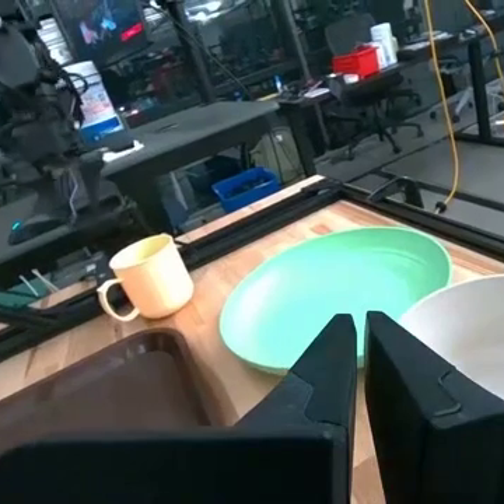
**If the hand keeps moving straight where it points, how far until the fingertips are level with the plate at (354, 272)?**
16.0in

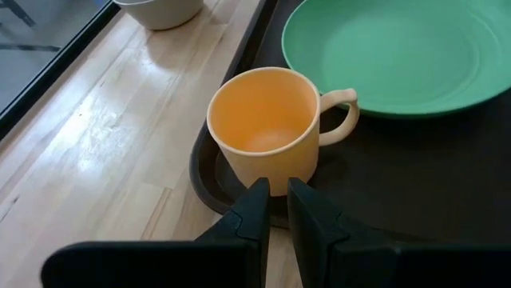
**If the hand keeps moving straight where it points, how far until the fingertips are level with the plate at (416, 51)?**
9.5in

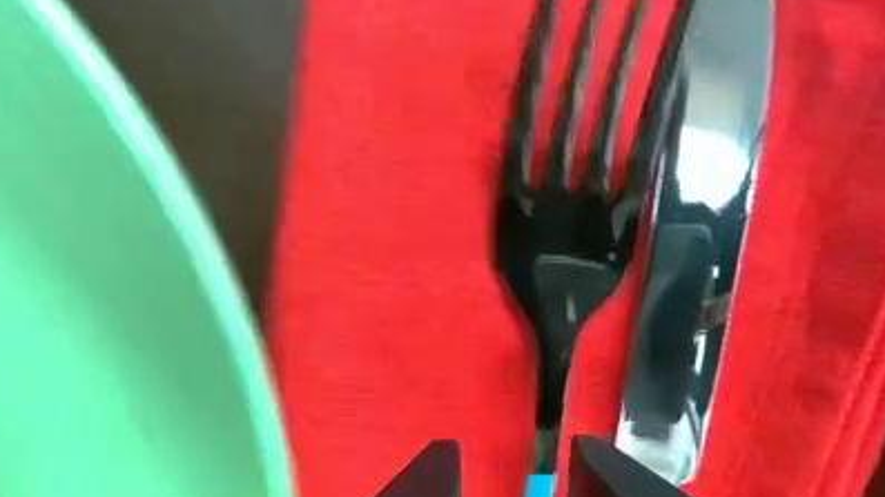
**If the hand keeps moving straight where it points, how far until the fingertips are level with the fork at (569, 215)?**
1.3in

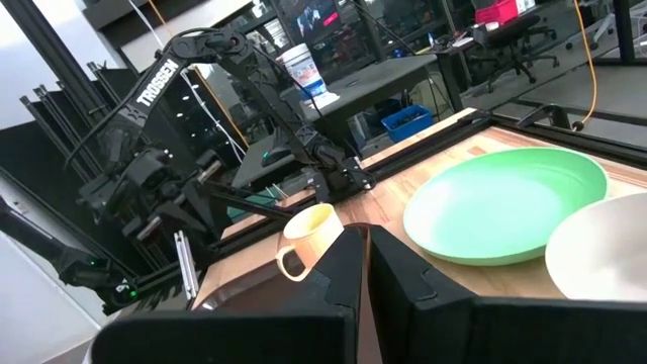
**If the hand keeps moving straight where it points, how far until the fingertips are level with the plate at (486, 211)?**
13.0in

